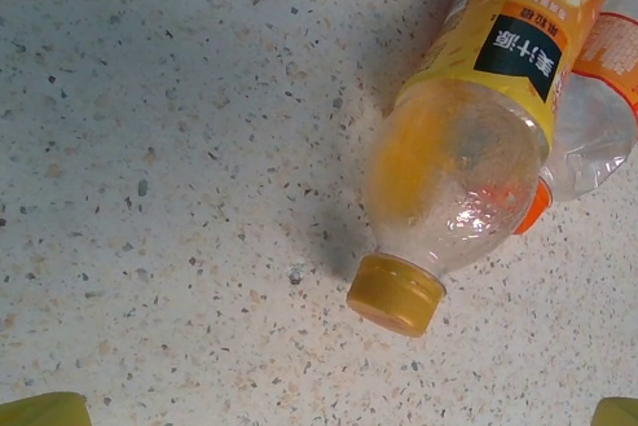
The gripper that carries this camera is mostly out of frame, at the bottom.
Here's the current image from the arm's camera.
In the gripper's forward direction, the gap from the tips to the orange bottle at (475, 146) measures 9.7 centimeters.
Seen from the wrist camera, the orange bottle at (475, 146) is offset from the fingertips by 4.5 centimeters to the right.
